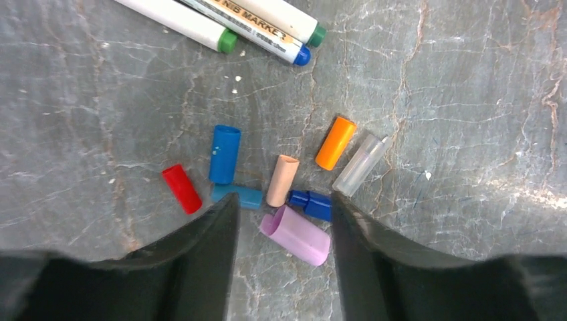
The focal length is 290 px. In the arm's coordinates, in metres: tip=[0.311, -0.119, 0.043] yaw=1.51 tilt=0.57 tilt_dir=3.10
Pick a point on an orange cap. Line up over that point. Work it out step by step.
Orange cap: pixel (343, 128)
Where the gripper would land: (285, 179)
Gap right in the image ≈ 0.034 m
Gap up in the image ≈ 0.031 m
Image right, in the arm's axes = (cos(yaw), sin(yaw)) = (cos(1.51), sin(1.51)) = (0.061, 0.998)
Image up, in the arm's axes = (-sin(yaw), cos(yaw)) = (-0.998, 0.061)
Move = gap right × image right + gap up × image up = 0.034 × (0.061, 0.998) + 0.031 × (-0.998, 0.061) = (-0.029, 0.036) m
New position = tip + move = (0.311, -0.119) + (-0.029, 0.036) = (0.282, -0.083) m
Length of the move = √((-0.029)² + 0.036²) = 0.046 m
Lined up to begin with (within 0.02 m)? 0.046 ≥ 0.02, so no
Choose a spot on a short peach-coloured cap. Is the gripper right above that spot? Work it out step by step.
Short peach-coloured cap: pixel (288, 164)
Where the gripper would land: (285, 179)
Gap right in the image ≈ 0.002 m
Gap up in the image ≈ 0.010 m
Image right, in the arm's axes = (cos(yaw), sin(yaw)) = (cos(1.51), sin(1.51)) = (0.061, 0.998)
Image up, in the arm's axes = (-sin(yaw), cos(yaw)) = (-0.998, 0.061)
Move = gap right × image right + gap up × image up = 0.002 × (0.061, 0.998) + 0.010 × (-0.998, 0.061) = (-0.010, 0.003) m
New position = tip + move = (0.311, -0.119) + (-0.010, 0.003) = (0.301, -0.116) m
Length of the move = √((-0.010)² + 0.003²) = 0.010 m
Lined up (within 0.02 m)? 0.010 < 0.02, so yes
